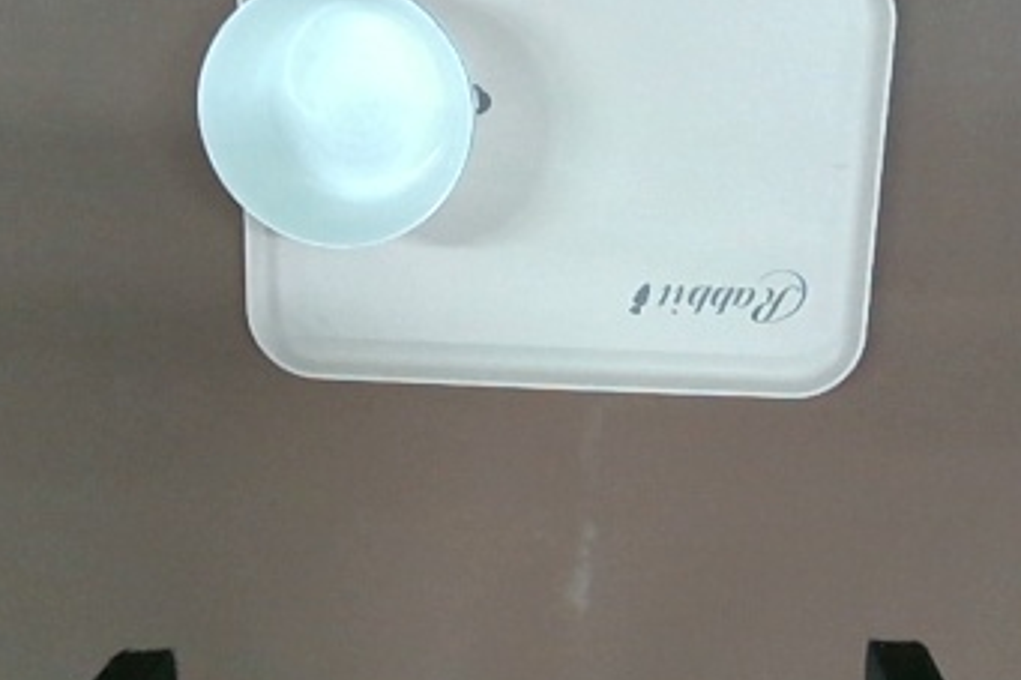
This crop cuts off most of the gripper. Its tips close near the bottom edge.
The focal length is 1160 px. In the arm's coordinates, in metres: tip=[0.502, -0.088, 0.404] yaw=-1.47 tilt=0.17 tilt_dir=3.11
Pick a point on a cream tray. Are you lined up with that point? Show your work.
Cream tray: pixel (654, 142)
Spot straight below the gripper: (598, 143)
Gap right in the image ≈ 0.026 m
Gap up in the image ≈ 0.000 m
Image right, in the arm's axes = (cos(yaw), sin(yaw)) = (cos(-1.47), sin(-1.47)) = (0.101, -0.995)
Image up, in the arm's axes = (-sin(yaw), cos(yaw)) = (0.995, 0.101)
Move = gap right · image right + gap up · image up = 0.026 · (0.101, -0.995) + 0.000 · (0.995, 0.101) = (0.003, -0.026) m
New position = tip + move = (0.502, -0.088) + (0.003, -0.026) = (0.505, -0.114) m
Distance to move = √(0.003² + (-0.026)²) = 0.026 m
Lined up (within 0.02 m)? 0.026 ≥ 0.02, so no
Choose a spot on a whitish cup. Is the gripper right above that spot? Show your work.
Whitish cup: pixel (333, 115)
Spot straight below the gripper: (598, 143)
Gap right in the image ≈ -0.124 m
Gap up in the image ≈ 0.019 m
Image right, in the arm's axes = (cos(yaw), sin(yaw)) = (cos(-1.47), sin(-1.47)) = (0.101, -0.995)
Image up, in the arm's axes = (-sin(yaw), cos(yaw)) = (0.995, 0.101)
Move = gap right · image right + gap up · image up = -0.124 · (0.101, -0.995) + 0.019 · (0.995, 0.101) = (0.006, 0.125) m
New position = tip + move = (0.502, -0.088) + (0.006, 0.125) = (0.508, 0.037) m
Distance to move = √(0.006² + 0.125²) = 0.125 m
Lined up (within 0.02 m)? 0.125 ≥ 0.02, so no
